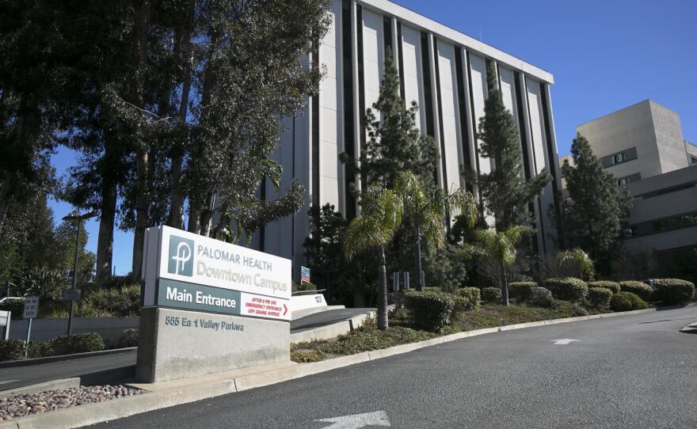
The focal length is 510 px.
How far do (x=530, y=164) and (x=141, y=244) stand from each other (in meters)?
40.9

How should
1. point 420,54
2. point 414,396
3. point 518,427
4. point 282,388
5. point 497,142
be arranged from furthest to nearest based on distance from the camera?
point 420,54
point 497,142
point 282,388
point 414,396
point 518,427

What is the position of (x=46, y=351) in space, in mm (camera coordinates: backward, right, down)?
(-17109, -10183, 4604)

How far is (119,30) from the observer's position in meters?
19.8

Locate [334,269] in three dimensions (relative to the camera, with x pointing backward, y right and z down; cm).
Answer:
(-3303, -90, 358)

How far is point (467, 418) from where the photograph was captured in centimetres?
580

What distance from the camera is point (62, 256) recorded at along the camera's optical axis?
46438 millimetres

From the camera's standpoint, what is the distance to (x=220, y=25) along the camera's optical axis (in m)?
20.4

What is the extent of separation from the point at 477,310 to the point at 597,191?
31.5 metres

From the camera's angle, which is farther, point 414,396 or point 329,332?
point 329,332

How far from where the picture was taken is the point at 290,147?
3866 centimetres

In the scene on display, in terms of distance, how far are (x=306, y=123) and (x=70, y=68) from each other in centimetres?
2012

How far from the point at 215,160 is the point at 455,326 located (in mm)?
10115

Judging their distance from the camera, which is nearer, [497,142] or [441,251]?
[441,251]

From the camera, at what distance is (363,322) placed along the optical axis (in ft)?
47.2

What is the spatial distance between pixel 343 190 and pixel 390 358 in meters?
28.7

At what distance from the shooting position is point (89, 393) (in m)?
6.97

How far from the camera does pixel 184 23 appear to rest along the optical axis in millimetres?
21891

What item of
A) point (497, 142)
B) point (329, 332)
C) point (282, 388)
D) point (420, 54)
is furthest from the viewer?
point (420, 54)

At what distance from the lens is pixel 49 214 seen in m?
48.7

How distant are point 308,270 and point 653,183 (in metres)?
37.9

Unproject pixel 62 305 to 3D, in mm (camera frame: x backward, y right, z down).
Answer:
(-20969, -11826, 3746)

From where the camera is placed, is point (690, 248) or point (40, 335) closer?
point (40, 335)
